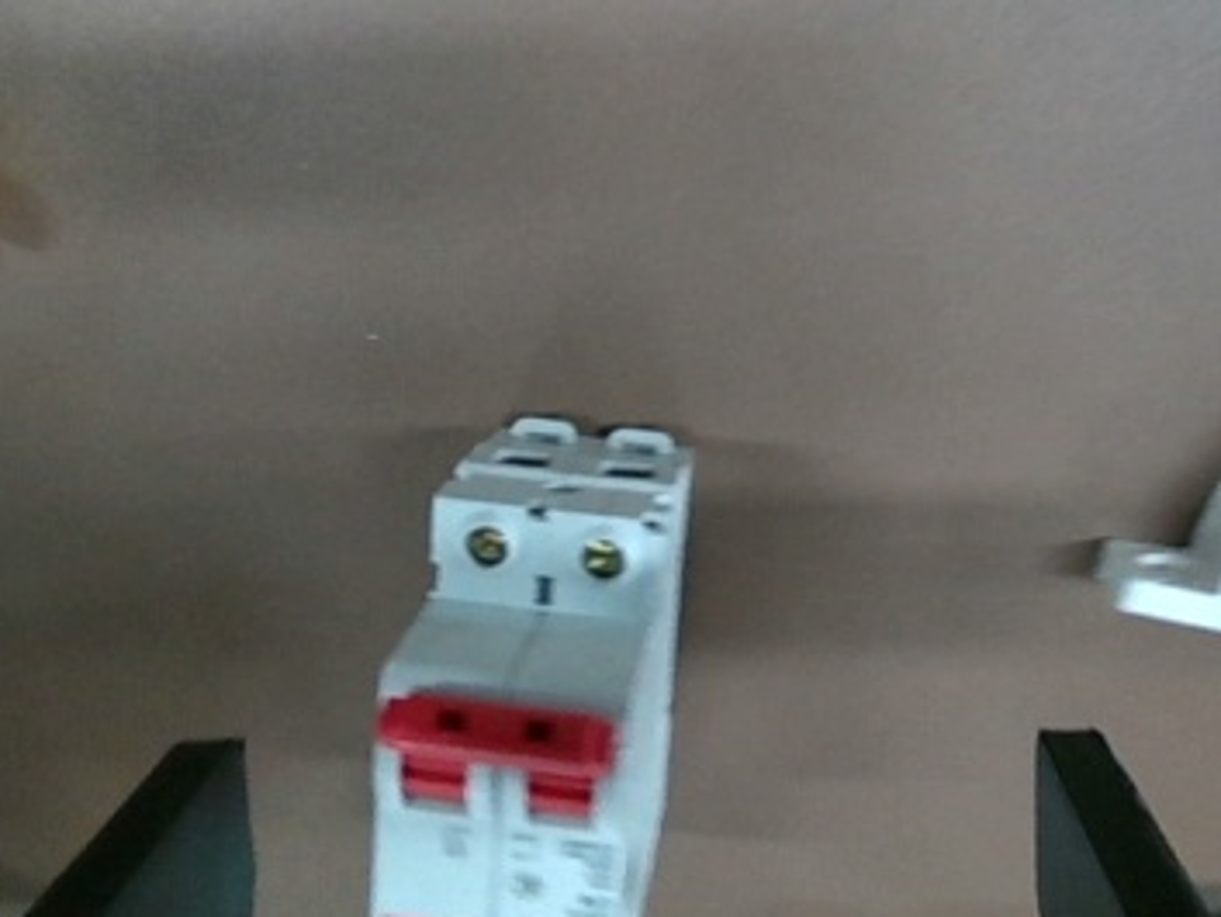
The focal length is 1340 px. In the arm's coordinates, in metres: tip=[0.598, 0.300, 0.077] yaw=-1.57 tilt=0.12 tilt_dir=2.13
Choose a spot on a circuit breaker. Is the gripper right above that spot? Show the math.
Circuit breaker: at (527, 683)
Going straight down, the gripper lands at: (710, 525)
Error right in the picture ≈ -0.020 m
Error up in the picture ≈ -0.002 m
Picture right, in the arm's axes = (cos(yaw), sin(yaw)) = (cos(-1.57), sin(-1.57)) = (0.001, -1.000)
Picture up, in the arm's axes = (-sin(yaw), cos(yaw)) = (1.000, 0.001)
Move = error right × picture right + error up × picture up = -0.020 × (0.001, -1.000) + (-0.002) × (1.000, 0.001) = (-0.002, 0.020) m
New position = tip + move = (0.598, 0.300) + (-0.002, 0.020) = (0.596, 0.320) m
Length of the move = √((-0.002)² + 0.020²) = 0.02010 m
Lined up (within 0.02 m)? 0.02010 ≥ 0.02, so no
